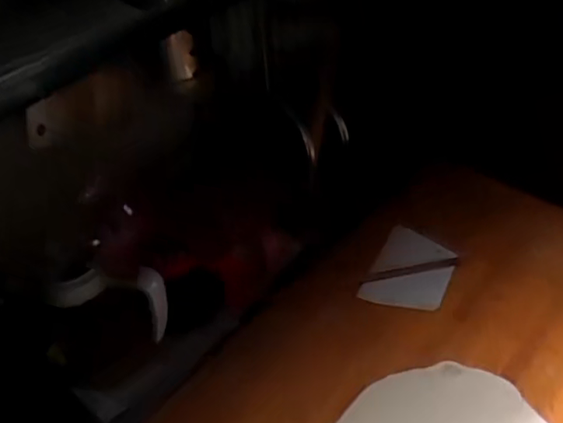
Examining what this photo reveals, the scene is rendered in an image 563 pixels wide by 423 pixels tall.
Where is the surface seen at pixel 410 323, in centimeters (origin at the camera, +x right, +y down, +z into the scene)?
(14.5, 12.6, 65.1)

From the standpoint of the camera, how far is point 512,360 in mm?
613

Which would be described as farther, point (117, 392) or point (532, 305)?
point (532, 305)

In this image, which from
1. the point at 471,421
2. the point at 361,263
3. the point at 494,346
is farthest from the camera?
the point at 361,263

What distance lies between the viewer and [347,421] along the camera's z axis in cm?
54.8

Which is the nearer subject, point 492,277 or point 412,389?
point 412,389

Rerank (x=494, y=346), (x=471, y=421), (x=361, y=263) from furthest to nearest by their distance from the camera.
1. (x=361, y=263)
2. (x=494, y=346)
3. (x=471, y=421)

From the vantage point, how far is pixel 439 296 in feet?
2.217

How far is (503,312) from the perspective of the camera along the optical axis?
2.099 ft

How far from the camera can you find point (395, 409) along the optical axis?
551mm

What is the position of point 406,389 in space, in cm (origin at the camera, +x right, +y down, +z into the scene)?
(12.2, 17.4, 56.4)

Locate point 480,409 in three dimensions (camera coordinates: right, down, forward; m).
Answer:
(0.189, 0.188, 0.549)

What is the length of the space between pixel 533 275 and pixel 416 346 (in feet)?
0.552

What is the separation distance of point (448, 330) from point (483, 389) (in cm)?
9.1

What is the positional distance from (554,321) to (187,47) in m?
0.481

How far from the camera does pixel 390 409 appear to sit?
1.809ft

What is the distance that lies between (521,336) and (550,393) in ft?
0.229

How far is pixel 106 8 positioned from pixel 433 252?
46.9 centimetres

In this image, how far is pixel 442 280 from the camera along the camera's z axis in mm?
688

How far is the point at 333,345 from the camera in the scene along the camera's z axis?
0.632 meters

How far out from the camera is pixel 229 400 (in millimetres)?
587

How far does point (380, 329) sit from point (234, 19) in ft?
1.191

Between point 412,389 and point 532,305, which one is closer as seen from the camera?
point 412,389
